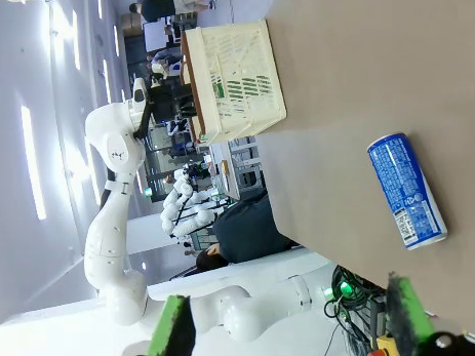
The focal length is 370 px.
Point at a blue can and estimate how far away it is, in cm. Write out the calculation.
Location: (407, 193)
Opposite edges: (385, 137), (428, 244)
Size in pixels = √((428 - 385)² + (244 - 137)²) = 115 px
True size ≈ 13.3 cm
Distance from the camera = focal length · true size / size in pixels = 370 · 13.3 / 115 = 42.8 cm
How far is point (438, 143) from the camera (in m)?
0.394
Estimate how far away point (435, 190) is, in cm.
41.8
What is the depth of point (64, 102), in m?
3.723
